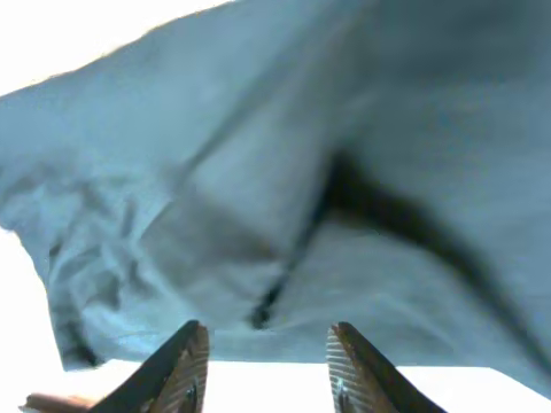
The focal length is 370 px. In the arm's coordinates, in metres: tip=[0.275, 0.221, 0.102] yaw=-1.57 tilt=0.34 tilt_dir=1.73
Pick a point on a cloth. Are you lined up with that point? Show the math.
Cloth: pixel (362, 172)
Where the gripper would land: (338, 184)
Gap right in the image ~ 0.010 m
Gap up in the image ~ 0.007 m
Image right, in the arm's axes = (cos(yaw), sin(yaw)) = (cos(-1.57), sin(-1.57)) = (0.001, -1.000)
Image up, in the arm's axes = (-sin(yaw), cos(yaw)) = (1.000, 0.001)
Move = gap right * image right + gap up * image up = 0.010 * (0.001, -1.000) + 0.007 * (1.000, 0.001) = (0.007, -0.010) m
Target = tip + move = (0.275, 0.221) + (0.007, -0.010) = (0.282, 0.211) m
Length of the move = sqrt(0.007**2 + (-0.010)**2) = 0.012 m
Lined up (within 0.02 m)? 0.012 < 0.02, so yes
